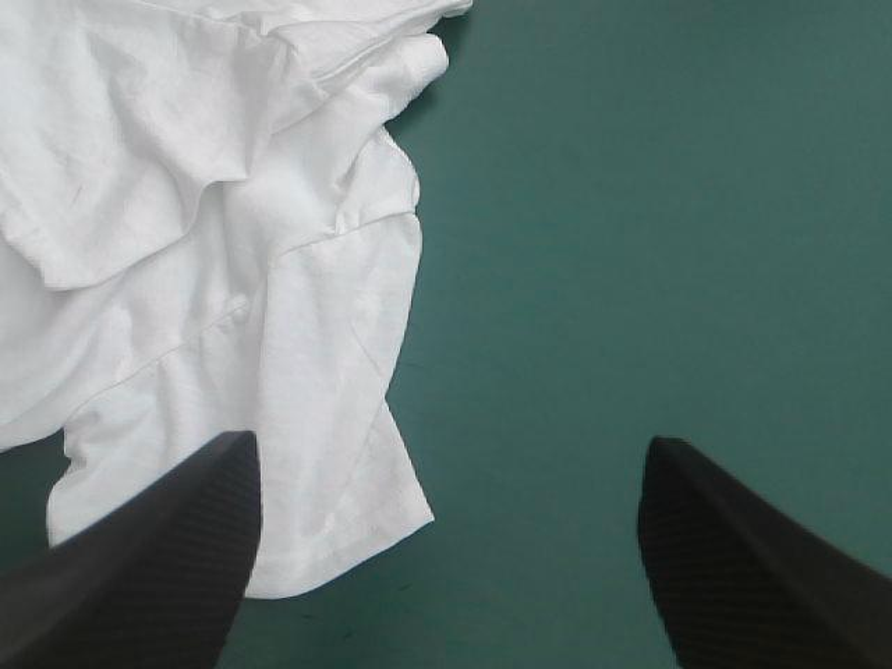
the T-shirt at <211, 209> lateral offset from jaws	left 123 mm
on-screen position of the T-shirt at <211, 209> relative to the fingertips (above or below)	above
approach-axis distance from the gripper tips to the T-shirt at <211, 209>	249 mm
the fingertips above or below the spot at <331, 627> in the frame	above
